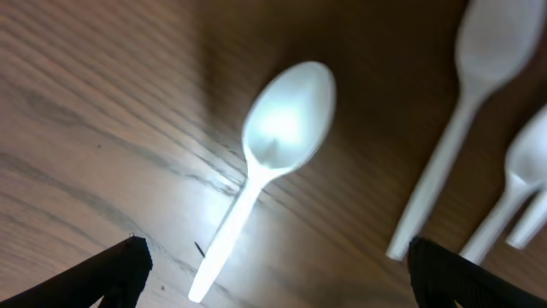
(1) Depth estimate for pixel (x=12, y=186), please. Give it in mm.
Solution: approx. 158 mm
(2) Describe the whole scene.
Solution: Several white spoons lie on a brown wood-grain surface, with one near the middle and others towards the right edge. Two dark gripper fingers show at the bottom corners. Light reflects off the surface, and its right side is darker.
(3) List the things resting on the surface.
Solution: White spoons are resting on the surface, some of them only partly in view at the right.
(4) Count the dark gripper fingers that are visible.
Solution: There are two dark gripper fingers visible.
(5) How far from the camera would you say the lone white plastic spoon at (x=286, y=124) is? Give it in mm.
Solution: approx. 145 mm
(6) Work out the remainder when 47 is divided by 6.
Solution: The remainder is 5.
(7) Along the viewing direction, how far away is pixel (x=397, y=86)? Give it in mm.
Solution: approx. 145 mm
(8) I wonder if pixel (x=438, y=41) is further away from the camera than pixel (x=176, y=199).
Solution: no
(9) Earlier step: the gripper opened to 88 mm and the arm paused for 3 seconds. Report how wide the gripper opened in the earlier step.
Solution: The gripper opened to 88 mm.
